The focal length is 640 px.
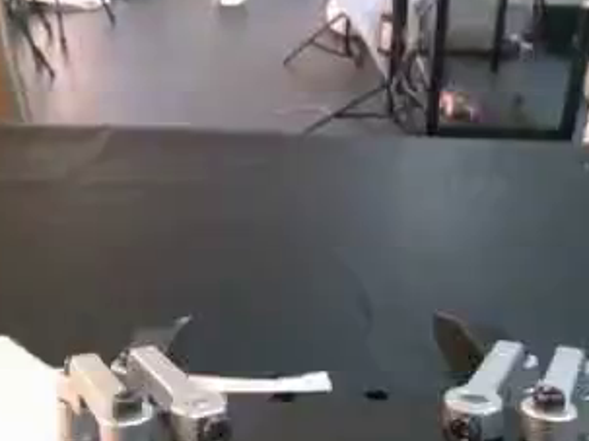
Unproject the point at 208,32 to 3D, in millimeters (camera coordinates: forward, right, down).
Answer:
(4081, -562, -1237)

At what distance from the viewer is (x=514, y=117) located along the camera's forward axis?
9.199ft

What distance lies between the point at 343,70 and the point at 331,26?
43.7cm

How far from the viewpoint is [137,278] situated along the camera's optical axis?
0.401 metres

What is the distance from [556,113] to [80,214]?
276.5 cm

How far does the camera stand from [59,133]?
0.600 meters

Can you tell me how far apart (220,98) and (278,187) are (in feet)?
8.587

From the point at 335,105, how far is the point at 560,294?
2561mm

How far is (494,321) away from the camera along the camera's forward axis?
1.193 feet

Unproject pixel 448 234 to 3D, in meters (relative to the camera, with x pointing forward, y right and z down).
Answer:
(0.442, 0.106, 0.009)

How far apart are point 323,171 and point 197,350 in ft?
0.722

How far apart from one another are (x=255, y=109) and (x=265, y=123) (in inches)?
6.85

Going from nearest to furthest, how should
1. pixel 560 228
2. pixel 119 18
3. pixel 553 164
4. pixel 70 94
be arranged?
pixel 560 228 < pixel 553 164 < pixel 70 94 < pixel 119 18

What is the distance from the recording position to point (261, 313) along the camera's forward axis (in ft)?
1.219

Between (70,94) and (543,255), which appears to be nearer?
(543,255)

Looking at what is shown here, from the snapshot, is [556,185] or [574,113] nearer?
[556,185]

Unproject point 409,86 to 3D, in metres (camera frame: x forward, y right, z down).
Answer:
(2.441, 0.444, -0.522)

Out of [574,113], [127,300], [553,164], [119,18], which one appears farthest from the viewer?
[119,18]

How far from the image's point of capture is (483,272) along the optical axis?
0.404 m

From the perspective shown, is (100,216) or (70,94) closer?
(100,216)

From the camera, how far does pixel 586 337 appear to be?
1.156 ft

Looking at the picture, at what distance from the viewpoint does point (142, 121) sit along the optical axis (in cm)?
280.4

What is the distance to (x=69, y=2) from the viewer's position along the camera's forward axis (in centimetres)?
478.3
